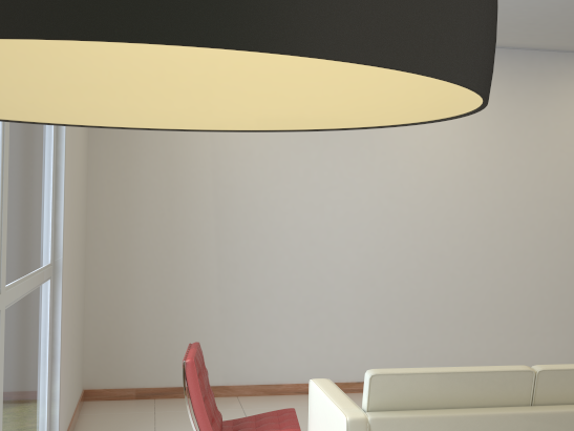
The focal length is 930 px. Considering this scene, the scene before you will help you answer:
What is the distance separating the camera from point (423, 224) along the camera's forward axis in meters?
8.45

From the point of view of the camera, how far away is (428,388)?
409 cm

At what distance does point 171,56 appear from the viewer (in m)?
1.11

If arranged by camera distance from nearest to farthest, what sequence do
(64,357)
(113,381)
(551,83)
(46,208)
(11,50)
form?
(11,50) → (46,208) → (64,357) → (113,381) → (551,83)

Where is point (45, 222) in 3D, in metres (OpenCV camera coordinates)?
(-1.39, 0.04, 5.56)

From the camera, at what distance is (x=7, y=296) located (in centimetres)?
409

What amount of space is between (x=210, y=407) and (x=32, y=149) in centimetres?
168

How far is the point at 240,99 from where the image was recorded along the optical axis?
1.10 metres

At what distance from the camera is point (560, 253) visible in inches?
340

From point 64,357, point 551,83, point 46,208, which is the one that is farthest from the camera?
point 551,83

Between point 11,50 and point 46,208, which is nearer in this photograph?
point 11,50

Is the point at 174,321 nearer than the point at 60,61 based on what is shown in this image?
No

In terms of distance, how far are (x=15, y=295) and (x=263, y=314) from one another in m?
4.10

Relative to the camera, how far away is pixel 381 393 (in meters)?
4.07

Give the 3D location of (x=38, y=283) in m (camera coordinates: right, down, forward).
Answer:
(-1.33, 0.36, 5.17)

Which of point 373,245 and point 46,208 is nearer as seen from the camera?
point 46,208

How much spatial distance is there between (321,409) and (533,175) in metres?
4.77

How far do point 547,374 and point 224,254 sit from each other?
4414mm

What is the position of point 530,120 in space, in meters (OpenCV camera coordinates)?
(2.30, -0.90, 8.59)

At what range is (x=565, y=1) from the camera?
6.65m

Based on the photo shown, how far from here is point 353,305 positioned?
836 centimetres

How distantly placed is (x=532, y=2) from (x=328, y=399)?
12.3ft

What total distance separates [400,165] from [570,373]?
441cm
